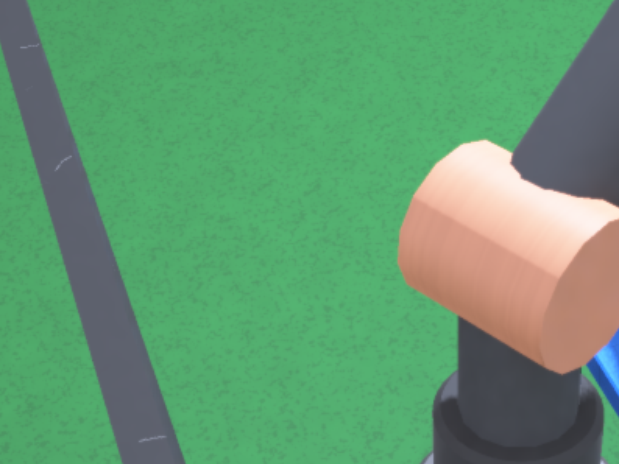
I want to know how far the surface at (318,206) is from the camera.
2.30 m
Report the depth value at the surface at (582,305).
0.46 m
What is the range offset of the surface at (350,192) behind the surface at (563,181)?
1.85 m
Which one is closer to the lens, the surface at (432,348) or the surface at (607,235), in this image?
the surface at (607,235)
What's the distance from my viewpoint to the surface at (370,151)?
2.38 m
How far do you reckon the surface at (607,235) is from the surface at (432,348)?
1.61 m
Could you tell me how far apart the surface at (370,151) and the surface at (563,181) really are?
1.92 m
